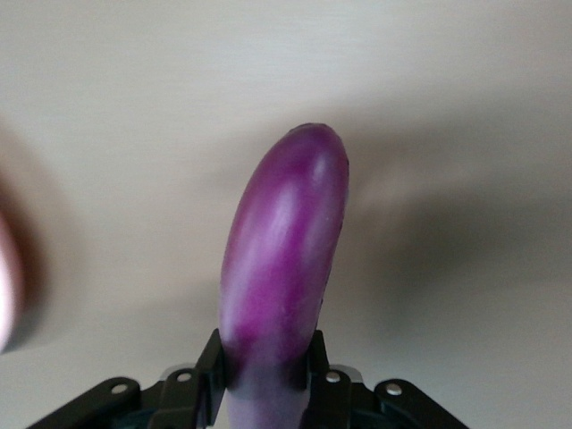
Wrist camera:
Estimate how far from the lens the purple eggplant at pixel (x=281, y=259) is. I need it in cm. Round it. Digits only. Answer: 11
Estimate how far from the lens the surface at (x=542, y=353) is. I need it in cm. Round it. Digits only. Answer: 20
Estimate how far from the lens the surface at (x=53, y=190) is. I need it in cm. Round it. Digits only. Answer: 21
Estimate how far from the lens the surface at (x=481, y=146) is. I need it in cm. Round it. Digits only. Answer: 17
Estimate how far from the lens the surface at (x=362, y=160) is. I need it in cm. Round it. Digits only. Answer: 18
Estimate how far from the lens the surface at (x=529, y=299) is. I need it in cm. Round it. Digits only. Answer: 19
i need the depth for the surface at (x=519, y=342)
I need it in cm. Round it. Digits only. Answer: 20
